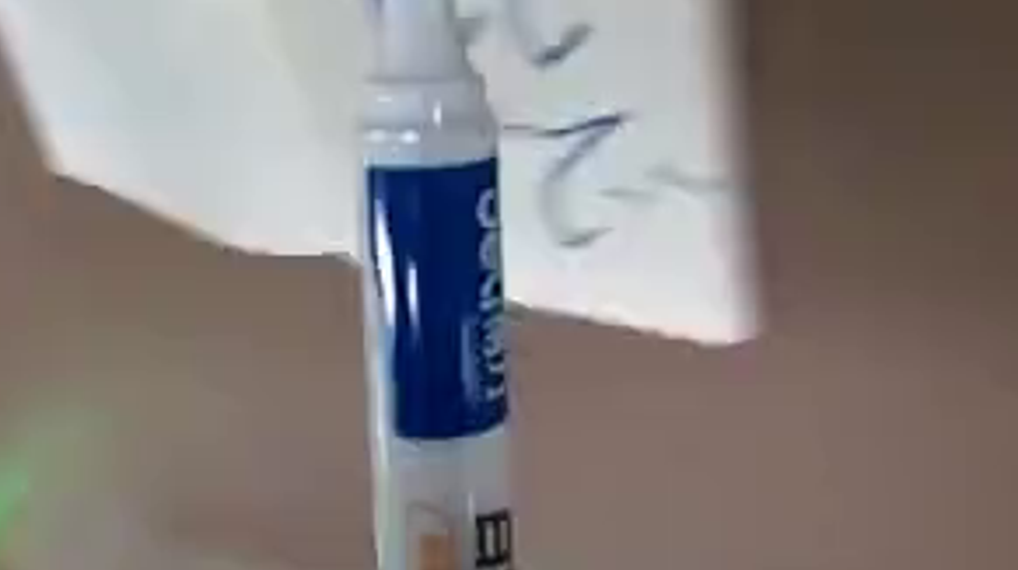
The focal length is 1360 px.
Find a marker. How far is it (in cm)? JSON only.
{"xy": [428, 120], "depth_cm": 12.4}
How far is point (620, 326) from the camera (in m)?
0.429
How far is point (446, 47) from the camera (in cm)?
12.5
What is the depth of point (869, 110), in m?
0.334
